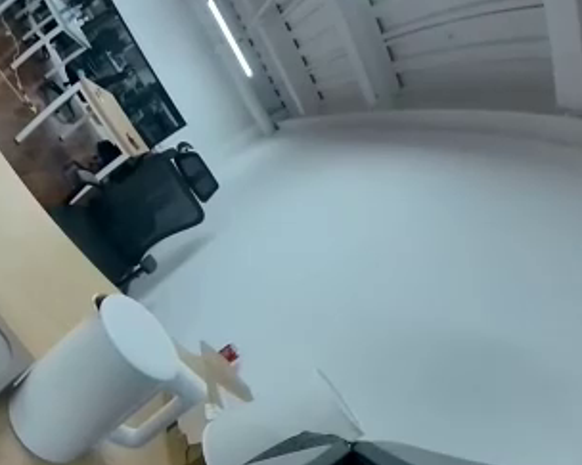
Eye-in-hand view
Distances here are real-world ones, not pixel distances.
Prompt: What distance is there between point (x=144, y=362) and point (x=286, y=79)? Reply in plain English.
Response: Best guess: 4.25 m.

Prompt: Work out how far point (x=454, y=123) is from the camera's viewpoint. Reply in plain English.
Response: Point (x=454, y=123) sits about 1.67 m away.

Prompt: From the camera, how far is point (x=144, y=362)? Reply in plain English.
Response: The depth is 0.31 m.

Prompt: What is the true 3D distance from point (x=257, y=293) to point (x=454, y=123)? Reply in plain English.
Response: Just about 1.59 m.

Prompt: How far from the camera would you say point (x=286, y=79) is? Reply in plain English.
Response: About 3.92 m.

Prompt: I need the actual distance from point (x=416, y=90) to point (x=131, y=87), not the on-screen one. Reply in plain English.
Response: Close to 4.25 m.

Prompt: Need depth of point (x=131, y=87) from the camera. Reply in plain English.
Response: Approximately 4.36 m.

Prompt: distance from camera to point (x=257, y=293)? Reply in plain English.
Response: Its depth is about 1.24 m.

